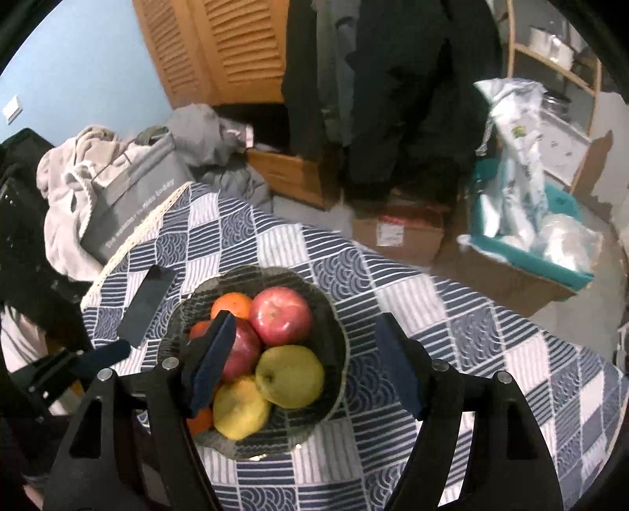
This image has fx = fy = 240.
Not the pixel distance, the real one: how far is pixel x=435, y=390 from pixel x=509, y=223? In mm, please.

Straight line: 499 mm.

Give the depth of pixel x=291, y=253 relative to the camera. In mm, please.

I'd estimate 359 mm.

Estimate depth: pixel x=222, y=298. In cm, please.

Its depth is about 30.0 cm.

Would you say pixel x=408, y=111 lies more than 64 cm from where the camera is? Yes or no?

no

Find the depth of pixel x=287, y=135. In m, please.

About 0.861 m.

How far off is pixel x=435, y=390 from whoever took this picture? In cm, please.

Approximately 6.1 cm.

